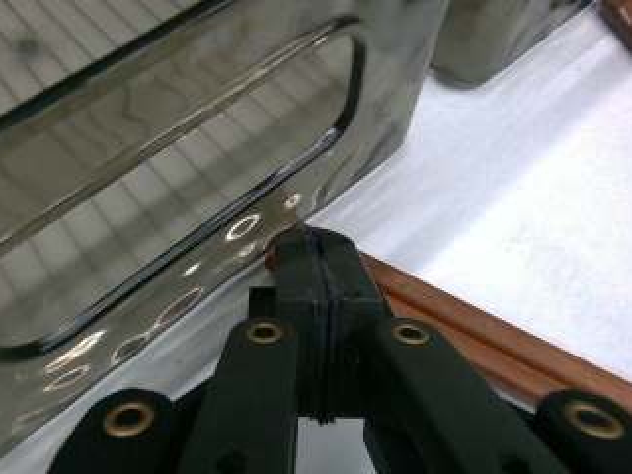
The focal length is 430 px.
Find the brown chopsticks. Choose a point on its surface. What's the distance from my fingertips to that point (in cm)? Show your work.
Where the fingertips would meet: pixel (309, 265), depth ≈ 11.4 cm
Brown chopsticks: pixel (526, 346), depth ≈ 9.0 cm
Forward = object depth - fingertip depth = 9.0 - 11.4 = -2.4 cm
Right of the fingertips ≈ 4.4 cm
Down from the fingertips ≈ 1.6 cm
Straight-line distance = √(forward² + right² + down²) = √((-2.4)² + 4.4² + 1.6²) = 5.3 cm
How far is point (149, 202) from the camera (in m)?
0.131
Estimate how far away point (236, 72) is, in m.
0.062
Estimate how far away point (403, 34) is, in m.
0.087
